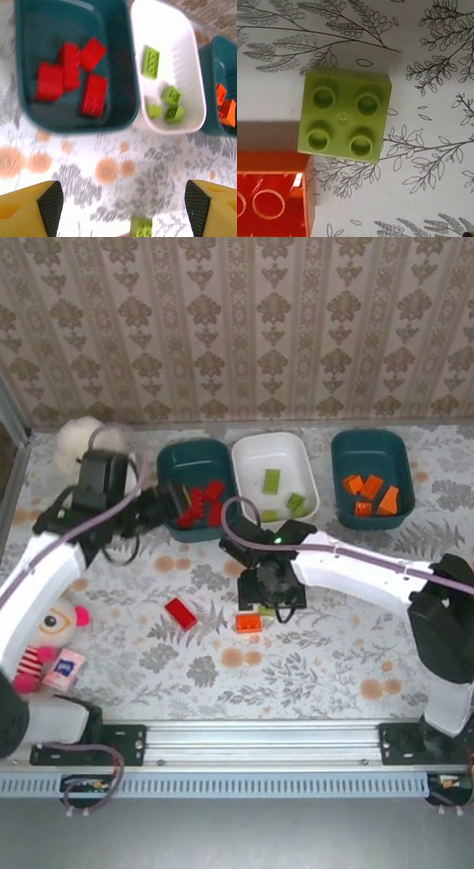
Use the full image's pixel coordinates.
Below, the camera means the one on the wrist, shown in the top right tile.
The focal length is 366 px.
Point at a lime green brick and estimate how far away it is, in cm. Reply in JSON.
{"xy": [348, 113], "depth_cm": 13.4}
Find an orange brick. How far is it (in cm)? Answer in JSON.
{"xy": [251, 194], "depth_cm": 14.6}
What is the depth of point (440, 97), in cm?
15.0
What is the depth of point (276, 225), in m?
0.15
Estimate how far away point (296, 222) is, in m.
0.15
